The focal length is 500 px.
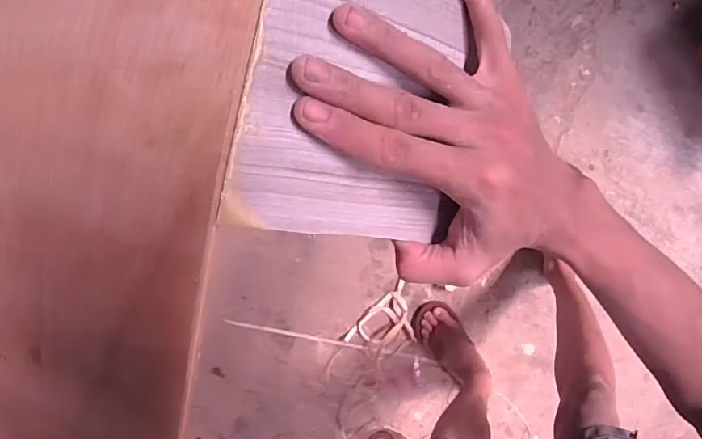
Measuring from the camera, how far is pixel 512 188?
22.8cm

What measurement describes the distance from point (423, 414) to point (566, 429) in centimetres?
62.9

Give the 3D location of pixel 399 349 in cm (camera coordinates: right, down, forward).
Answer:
(11.4, 29.2, 111.2)

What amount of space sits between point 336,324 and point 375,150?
3.173 feet

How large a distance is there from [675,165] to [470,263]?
929 millimetres

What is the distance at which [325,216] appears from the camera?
23.1 cm

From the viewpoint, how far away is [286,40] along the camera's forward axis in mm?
196

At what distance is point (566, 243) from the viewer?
0.867ft

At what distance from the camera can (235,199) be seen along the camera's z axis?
203mm

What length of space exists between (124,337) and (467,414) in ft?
2.346

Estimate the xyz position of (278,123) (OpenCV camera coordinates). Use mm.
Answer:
(-29, -41, 205)

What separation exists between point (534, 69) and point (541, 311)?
0.510 m

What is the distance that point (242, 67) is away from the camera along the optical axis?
189 mm

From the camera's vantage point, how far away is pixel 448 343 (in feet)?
3.434

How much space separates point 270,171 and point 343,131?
35mm

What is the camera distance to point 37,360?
233mm

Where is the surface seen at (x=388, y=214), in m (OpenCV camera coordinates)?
(0.019, -0.003, 0.251)

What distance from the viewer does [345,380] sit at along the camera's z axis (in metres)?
1.160
